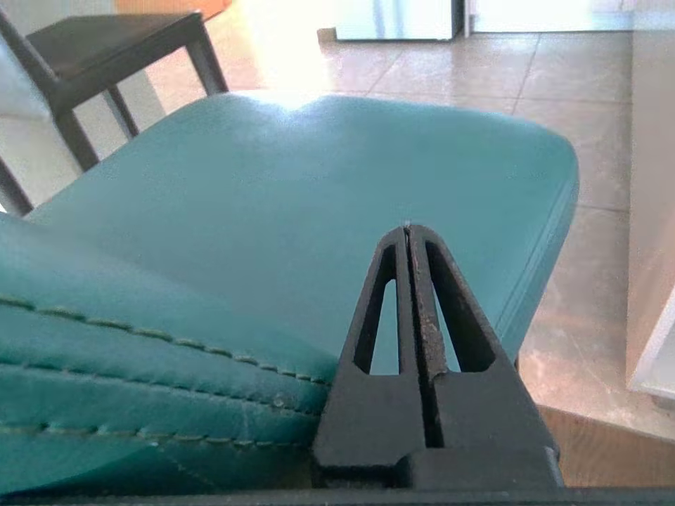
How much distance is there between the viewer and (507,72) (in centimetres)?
184.0

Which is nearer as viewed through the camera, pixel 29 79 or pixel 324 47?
pixel 29 79

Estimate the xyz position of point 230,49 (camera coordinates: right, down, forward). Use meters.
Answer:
(-0.640, -1.224, 2.773)

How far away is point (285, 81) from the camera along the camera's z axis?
2.221 meters

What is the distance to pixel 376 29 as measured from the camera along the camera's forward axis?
2.361 meters

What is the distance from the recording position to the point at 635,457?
27.42 inches

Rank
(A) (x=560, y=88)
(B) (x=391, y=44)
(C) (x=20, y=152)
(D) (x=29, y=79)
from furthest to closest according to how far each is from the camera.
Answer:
(B) (x=391, y=44) > (A) (x=560, y=88) > (C) (x=20, y=152) > (D) (x=29, y=79)

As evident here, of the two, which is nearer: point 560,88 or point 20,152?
point 20,152

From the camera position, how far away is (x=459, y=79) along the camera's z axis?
188.9 centimetres

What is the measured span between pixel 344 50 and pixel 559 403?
6.996 ft

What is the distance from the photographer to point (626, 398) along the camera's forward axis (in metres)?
0.768

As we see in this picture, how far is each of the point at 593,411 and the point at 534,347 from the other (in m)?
0.158

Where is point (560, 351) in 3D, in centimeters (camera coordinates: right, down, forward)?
(44.2, 19.5, 86.5)

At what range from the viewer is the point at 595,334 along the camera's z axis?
0.874 meters

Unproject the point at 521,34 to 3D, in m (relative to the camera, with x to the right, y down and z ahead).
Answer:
(0.873, -1.039, 2.084)

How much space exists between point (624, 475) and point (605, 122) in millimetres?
1170

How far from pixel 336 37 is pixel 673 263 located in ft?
7.826

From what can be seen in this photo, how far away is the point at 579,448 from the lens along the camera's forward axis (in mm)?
727

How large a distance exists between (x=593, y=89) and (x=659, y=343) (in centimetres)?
128.8

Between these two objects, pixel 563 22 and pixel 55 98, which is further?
pixel 563 22

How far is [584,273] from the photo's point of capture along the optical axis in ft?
3.264

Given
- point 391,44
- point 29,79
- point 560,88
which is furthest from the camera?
point 391,44

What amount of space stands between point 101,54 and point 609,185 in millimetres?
1229
